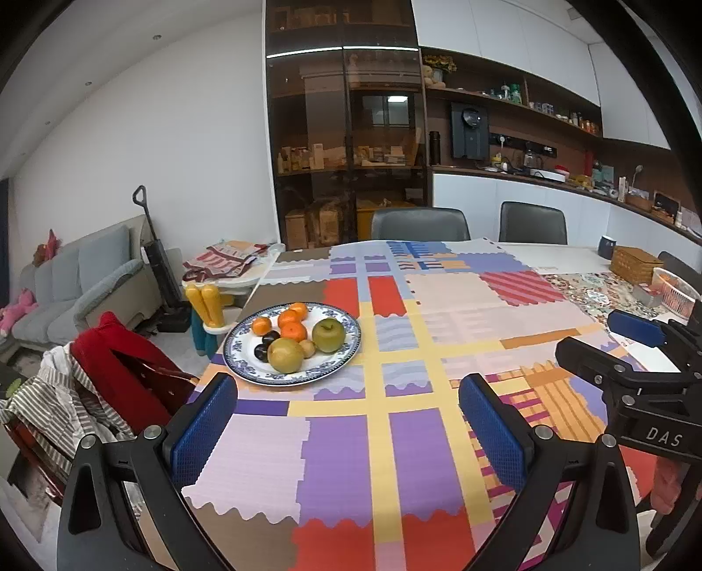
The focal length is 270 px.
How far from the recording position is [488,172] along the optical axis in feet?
3.889

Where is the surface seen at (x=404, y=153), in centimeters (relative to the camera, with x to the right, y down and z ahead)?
(31.8, -81.1, 133.6)

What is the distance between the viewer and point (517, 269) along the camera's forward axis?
2.062ft

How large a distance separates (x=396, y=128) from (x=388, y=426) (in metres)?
1.495

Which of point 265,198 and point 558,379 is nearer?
point 558,379

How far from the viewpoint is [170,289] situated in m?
1.695

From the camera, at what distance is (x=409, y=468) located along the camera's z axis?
0.222 m

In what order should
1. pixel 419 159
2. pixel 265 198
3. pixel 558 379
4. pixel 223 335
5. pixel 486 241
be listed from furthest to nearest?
pixel 265 198, pixel 223 335, pixel 419 159, pixel 486 241, pixel 558 379

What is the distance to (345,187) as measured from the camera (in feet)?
4.474

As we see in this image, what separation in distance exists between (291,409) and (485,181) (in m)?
1.417

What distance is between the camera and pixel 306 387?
1.087ft

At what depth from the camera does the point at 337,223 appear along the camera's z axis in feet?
4.969

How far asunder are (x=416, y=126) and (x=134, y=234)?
6.865 ft

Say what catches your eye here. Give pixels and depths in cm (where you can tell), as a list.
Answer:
- patchwork tablecloth [395,439]: 25.4 cm
- red garment [119,347]: 36.3 cm
- white plastic basket [676,292]
- green apple [328,335]: 36.3 cm
- small brownish fruit [307,348]: 37.1 cm
- yellow-brown pear [285,355]: 33.0 cm

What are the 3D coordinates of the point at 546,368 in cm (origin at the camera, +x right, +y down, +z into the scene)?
(29.3, 10.3, 31.1)

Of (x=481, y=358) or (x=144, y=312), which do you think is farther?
(x=144, y=312)

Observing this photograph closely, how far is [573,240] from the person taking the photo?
1.313 metres

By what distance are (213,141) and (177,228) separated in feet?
2.290
